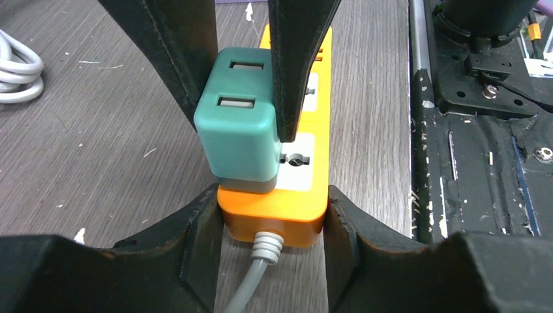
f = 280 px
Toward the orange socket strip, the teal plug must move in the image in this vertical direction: down.
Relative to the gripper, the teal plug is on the left.
